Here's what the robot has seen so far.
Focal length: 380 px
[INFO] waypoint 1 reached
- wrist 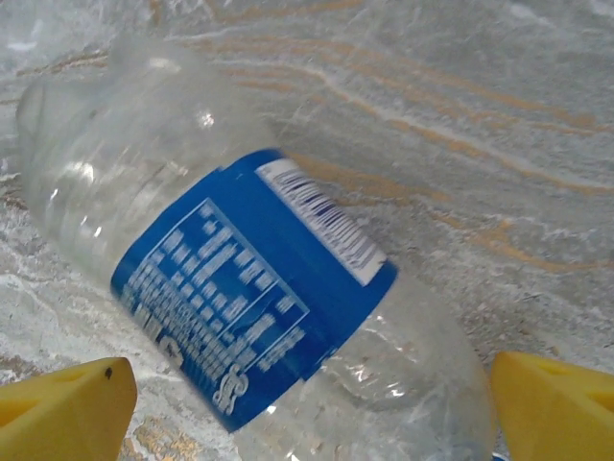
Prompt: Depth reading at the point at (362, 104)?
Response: 12.4 centimeters, roughly.

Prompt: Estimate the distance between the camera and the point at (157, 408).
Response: Estimated at 13.7 centimeters.

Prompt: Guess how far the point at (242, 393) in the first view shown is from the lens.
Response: About 7.1 centimeters.

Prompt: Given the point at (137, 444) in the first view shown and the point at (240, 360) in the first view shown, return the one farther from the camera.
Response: The more distant is the point at (137, 444) in the first view shown.

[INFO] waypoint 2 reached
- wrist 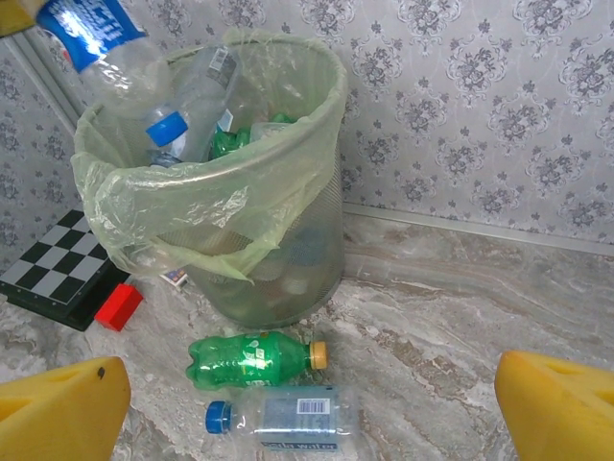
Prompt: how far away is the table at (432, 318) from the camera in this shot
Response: It's roughly 47.6 centimeters from the lens.

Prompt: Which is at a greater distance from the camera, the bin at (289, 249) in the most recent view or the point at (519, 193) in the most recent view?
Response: I think the point at (519, 193) in the most recent view.

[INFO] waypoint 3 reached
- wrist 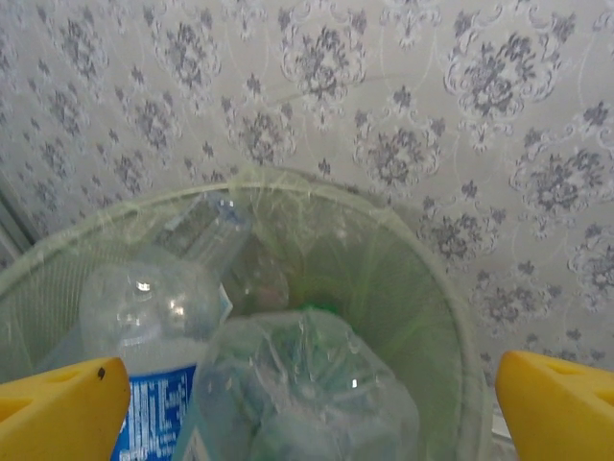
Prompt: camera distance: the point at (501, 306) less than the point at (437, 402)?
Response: No.

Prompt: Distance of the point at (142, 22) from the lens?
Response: 29.5 centimeters.

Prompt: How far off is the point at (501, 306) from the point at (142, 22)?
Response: Approximately 39.0 centimeters.

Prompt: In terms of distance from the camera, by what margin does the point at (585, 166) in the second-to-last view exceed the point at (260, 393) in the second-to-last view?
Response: It's 6.8 centimeters deeper.

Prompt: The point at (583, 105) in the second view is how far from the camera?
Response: Roughly 41.2 centimeters from the viewpoint.

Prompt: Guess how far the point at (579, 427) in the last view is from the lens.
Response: Maybe 6.6 centimeters.

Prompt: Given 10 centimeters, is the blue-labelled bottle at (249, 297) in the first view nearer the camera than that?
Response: Yes.

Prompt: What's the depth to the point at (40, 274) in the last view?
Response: Close to 22.7 centimeters.

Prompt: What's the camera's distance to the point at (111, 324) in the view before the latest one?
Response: Its depth is about 51.8 centimeters.

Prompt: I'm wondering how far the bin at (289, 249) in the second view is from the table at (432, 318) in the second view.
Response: Roughly 22.2 centimeters.

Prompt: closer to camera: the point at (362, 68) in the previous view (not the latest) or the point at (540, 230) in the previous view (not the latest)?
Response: The point at (362, 68) in the previous view (not the latest) is closer.

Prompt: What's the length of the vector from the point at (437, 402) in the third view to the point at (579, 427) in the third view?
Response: 11.6 centimeters

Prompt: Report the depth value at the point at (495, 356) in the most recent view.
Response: 38.1 centimeters, roughly.

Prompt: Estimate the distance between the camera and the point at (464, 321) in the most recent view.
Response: It's roughly 17.7 centimeters from the lens.

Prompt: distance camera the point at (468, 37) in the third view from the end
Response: 11.8 centimeters or so.

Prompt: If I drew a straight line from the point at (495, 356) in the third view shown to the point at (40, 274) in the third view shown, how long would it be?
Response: Just about 40.1 centimeters.

